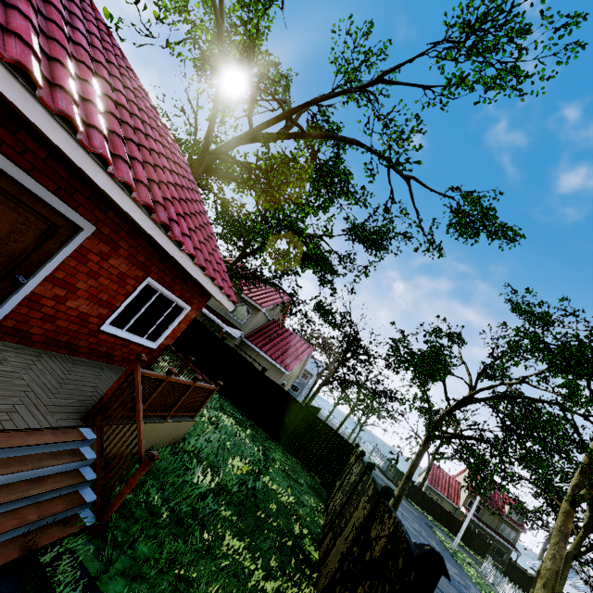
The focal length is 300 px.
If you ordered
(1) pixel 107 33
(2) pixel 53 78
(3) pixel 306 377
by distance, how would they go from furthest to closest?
(3) pixel 306 377 → (1) pixel 107 33 → (2) pixel 53 78

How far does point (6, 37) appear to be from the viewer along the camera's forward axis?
283cm

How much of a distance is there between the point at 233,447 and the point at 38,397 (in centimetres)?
737

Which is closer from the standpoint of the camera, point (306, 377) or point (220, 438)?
point (220, 438)

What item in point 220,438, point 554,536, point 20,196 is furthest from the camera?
point 554,536

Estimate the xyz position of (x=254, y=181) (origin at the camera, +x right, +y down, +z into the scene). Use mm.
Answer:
(-2147, -5875, 15102)

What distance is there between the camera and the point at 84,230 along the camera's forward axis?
4699 mm

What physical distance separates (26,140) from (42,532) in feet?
14.8

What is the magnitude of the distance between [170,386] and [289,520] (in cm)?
549

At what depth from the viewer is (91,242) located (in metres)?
4.93

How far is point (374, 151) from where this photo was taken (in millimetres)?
20094

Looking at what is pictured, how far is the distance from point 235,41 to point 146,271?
314 inches

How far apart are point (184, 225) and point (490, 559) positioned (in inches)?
2120

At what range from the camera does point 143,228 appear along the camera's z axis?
4941 millimetres

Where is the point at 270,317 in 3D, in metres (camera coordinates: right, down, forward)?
(-2.64, 2.08, 29.62)

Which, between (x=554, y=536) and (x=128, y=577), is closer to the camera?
(x=128, y=577)

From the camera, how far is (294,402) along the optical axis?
15391mm

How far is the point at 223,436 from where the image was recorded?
9695mm

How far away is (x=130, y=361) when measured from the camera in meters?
7.36

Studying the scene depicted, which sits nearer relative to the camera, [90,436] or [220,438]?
[90,436]

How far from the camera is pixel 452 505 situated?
153 ft

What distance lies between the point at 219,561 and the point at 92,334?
184 inches

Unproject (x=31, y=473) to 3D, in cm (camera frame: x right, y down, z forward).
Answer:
(-294, 196, 329)
